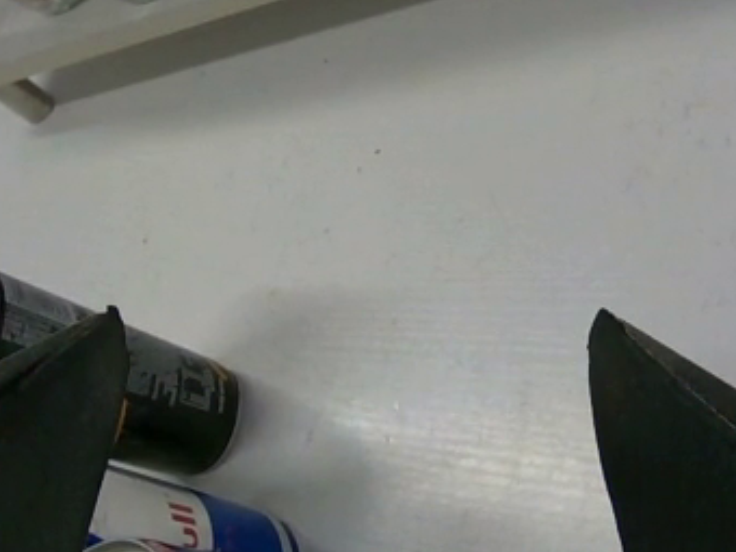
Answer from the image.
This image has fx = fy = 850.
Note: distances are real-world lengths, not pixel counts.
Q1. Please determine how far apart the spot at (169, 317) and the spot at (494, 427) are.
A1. 19.6 centimetres

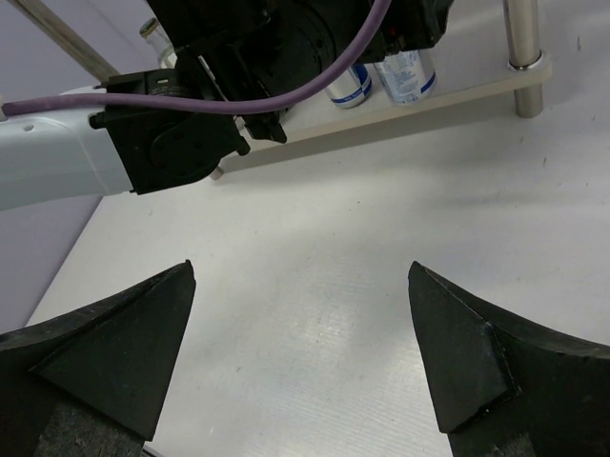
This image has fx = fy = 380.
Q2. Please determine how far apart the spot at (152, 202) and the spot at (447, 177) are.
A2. 53.2 centimetres

